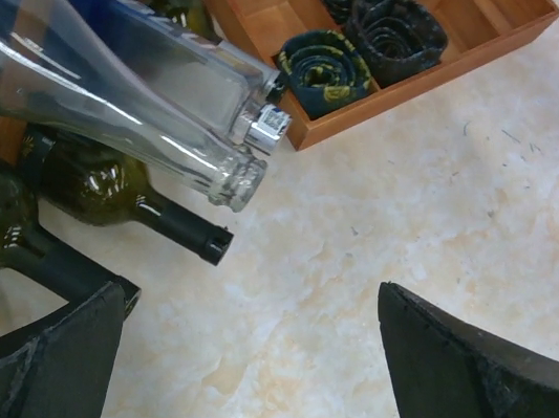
Are the jaws located left of the blue-label bottle at x=185, y=72 in this frame?
No
Is 24 cm forward too short, in the sense that the gripper's fingertips would stop short of the blue-label bottle at x=185, y=72?
No
